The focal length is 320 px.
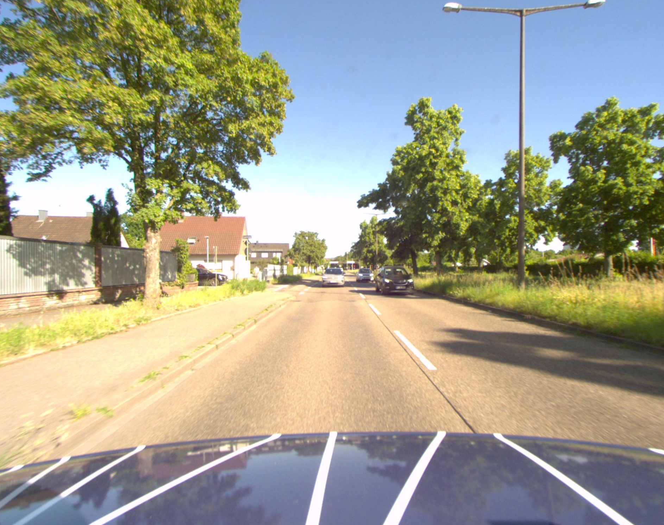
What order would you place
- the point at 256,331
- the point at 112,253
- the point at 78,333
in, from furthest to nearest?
the point at 112,253, the point at 256,331, the point at 78,333

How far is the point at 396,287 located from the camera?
60.6 ft

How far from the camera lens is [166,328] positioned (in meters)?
8.42

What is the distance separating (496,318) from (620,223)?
2230cm

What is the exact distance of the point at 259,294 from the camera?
1878cm

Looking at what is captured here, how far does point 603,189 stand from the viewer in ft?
88.2

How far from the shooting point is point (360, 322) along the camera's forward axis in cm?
985

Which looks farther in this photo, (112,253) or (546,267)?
(546,267)

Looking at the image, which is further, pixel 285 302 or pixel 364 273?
pixel 364 273

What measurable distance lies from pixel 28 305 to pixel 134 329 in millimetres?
4233

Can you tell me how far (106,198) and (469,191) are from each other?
2029 centimetres

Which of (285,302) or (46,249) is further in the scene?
(285,302)

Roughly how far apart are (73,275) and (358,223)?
56569 mm

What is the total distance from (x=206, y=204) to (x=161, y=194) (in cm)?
258

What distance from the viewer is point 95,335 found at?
22.2ft

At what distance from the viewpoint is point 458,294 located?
1455 cm

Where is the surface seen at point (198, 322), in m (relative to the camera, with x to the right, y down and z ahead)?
(-3.87, 1.75, 9.29)

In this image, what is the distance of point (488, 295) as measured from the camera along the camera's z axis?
40.9ft

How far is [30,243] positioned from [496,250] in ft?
164

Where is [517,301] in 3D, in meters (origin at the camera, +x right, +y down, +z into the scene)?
(6.08, 1.30, 10.38)

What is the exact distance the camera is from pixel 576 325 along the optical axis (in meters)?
7.22

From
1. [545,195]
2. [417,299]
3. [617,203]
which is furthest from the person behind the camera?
[545,195]

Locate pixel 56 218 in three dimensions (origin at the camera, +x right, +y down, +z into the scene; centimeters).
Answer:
(-3208, -506, 3776)
